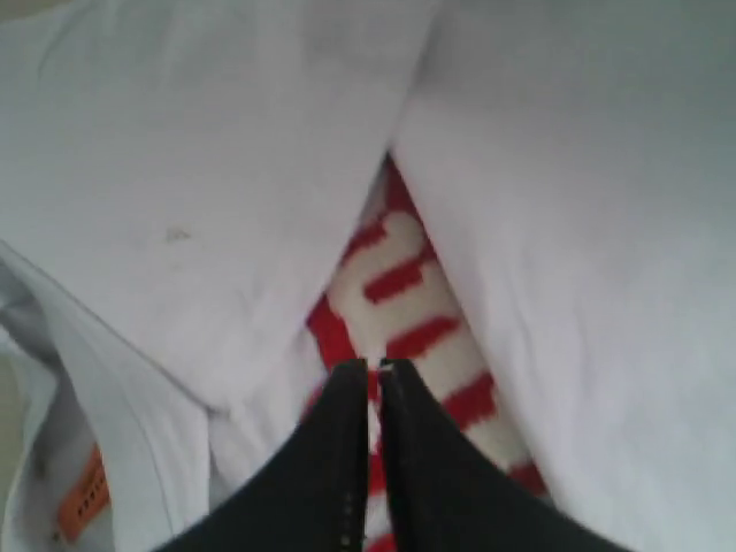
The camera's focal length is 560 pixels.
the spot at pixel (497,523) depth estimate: 2.5 inches
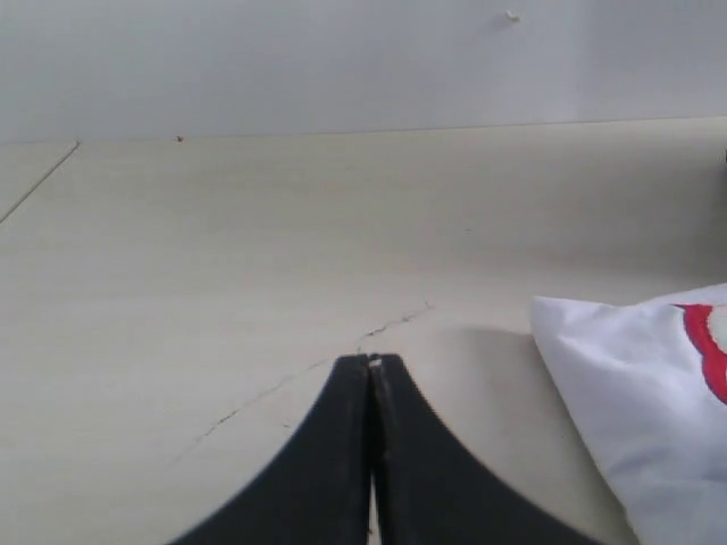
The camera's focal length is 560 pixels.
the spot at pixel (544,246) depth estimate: 18.2 inches
